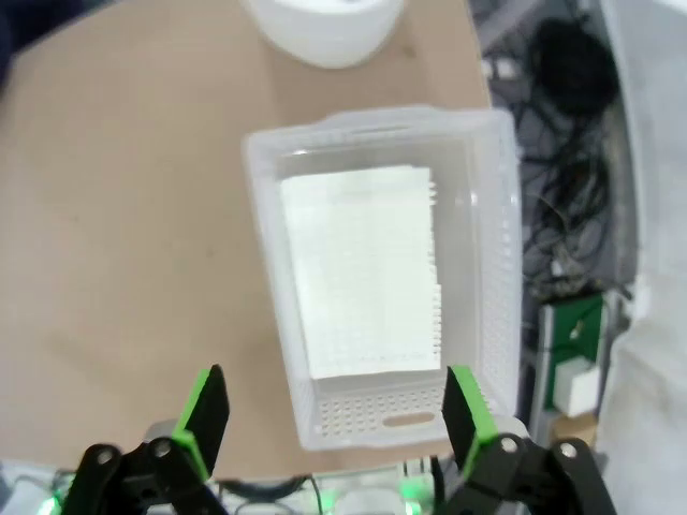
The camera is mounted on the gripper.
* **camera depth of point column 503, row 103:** 115.7 cm
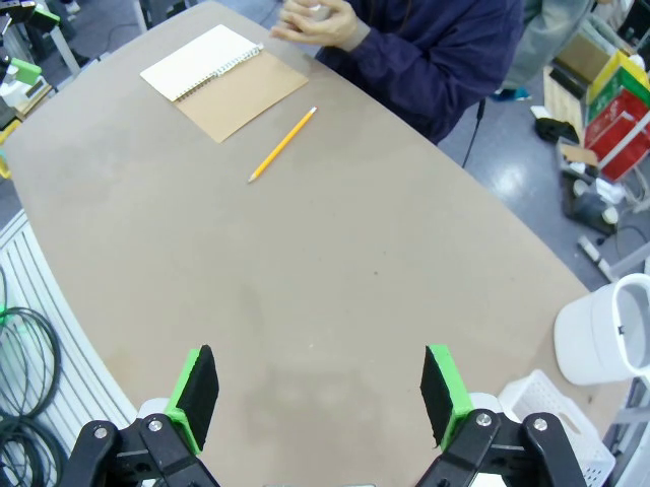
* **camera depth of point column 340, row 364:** 44.6 cm
